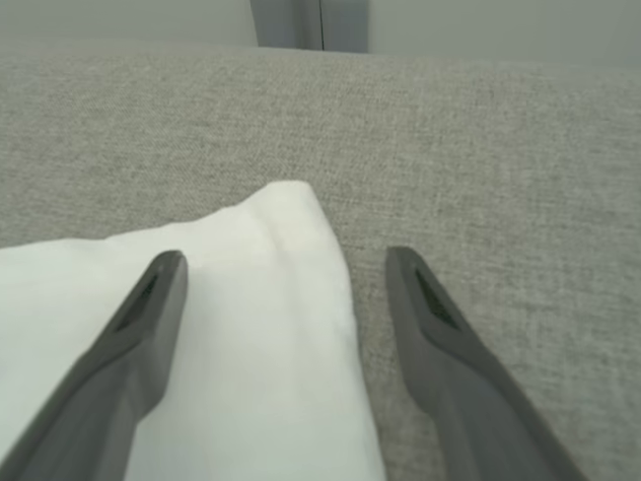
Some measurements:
Q1. Could you estimate how far the spot at pixel <376, 67> is from the camera? Report lengths in mm. No need to be exact.
A1. 184 mm

Q2. How far does the camera sit from the spot at pixel <167, 86>? Report lengths in mm. No need to be exact.
A2. 181 mm

Q3. So how far away from us is the spot at pixel <545, 291> in this picture? Report lengths in mm. No need to be exact.
A3. 125 mm

Q4. Camera distance of the spot at pixel <171, 129>? Report lengths in mm. No need to be exact.
A4. 166 mm

